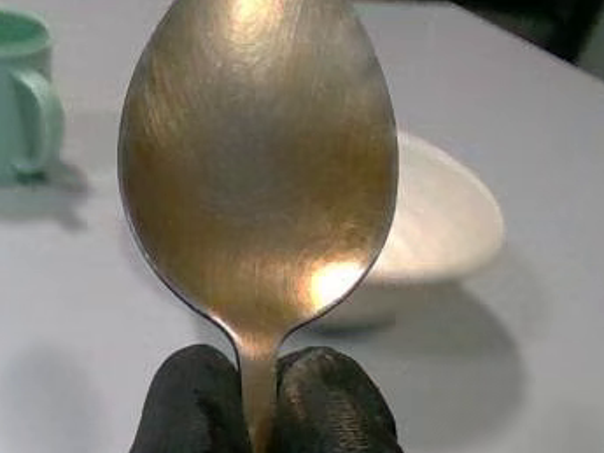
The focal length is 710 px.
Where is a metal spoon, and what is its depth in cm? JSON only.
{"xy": [258, 123], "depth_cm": 11.5}
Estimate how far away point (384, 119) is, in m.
0.116
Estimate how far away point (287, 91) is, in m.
0.115
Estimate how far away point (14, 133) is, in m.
0.399
